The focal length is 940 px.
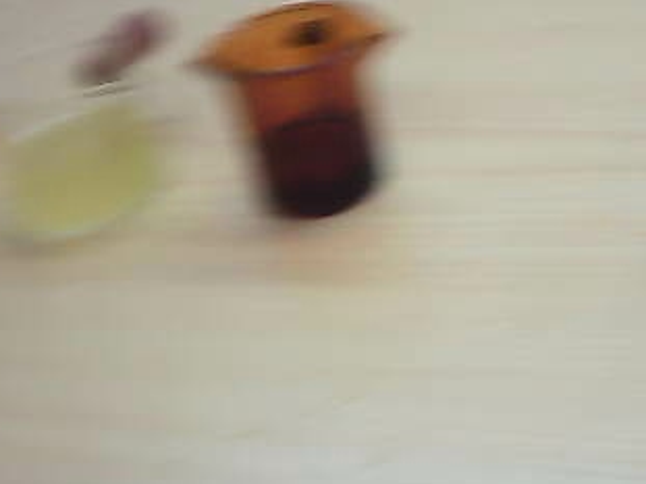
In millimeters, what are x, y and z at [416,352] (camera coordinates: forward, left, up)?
(285, -28, -34)

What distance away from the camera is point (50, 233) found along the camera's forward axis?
384mm

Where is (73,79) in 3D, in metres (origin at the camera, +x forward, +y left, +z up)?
(0.504, 0.125, 0.082)

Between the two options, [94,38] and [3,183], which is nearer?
[3,183]

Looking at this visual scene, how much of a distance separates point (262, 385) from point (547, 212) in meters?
0.115

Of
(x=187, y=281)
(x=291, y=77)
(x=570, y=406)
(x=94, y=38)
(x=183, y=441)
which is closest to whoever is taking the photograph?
(x=570, y=406)

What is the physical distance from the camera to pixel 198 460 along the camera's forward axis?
0.272 meters

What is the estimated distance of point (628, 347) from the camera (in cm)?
26.4

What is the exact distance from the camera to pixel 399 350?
0.287 m

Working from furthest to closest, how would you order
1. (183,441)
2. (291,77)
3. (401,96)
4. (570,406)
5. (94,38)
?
(94,38), (401,96), (291,77), (183,441), (570,406)

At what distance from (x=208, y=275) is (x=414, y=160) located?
92 mm

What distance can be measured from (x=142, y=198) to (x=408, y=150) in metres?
0.107

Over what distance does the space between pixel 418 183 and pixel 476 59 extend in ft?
0.321

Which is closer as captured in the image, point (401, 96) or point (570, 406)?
point (570, 406)

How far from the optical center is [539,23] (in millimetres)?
442

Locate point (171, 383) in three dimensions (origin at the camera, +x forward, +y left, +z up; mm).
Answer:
(301, 47, -44)

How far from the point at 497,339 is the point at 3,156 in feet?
0.882

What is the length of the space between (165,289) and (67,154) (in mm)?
74

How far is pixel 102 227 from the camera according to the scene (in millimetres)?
383

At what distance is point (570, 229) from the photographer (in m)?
0.314

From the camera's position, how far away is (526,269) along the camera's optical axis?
0.994 ft

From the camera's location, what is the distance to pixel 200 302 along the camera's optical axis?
1.084 ft
